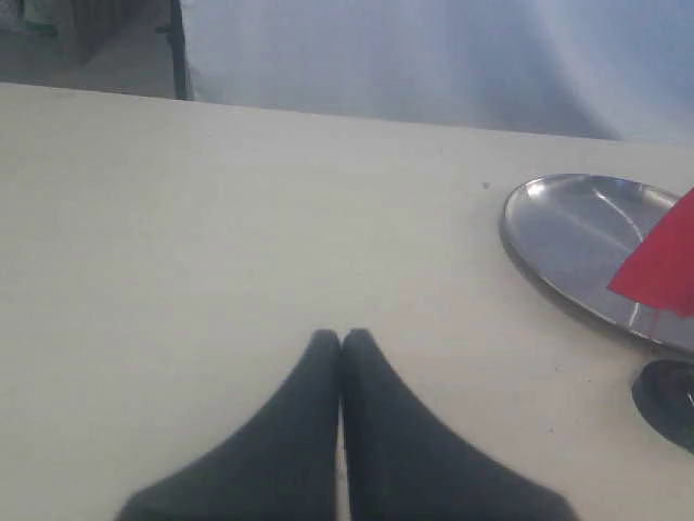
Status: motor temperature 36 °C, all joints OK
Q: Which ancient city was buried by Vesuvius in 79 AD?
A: Pompeii
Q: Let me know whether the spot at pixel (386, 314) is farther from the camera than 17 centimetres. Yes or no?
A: yes
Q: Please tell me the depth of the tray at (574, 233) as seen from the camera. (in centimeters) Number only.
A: 49.9
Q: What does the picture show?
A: A dark two-fingered gripper points over a pale tabletop, with a round shiny metal tray, a red cloth-like item and a black object at the right edge.
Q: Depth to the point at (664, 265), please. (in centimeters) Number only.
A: 35.6
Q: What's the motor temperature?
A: The motor temperature is 36 °C.
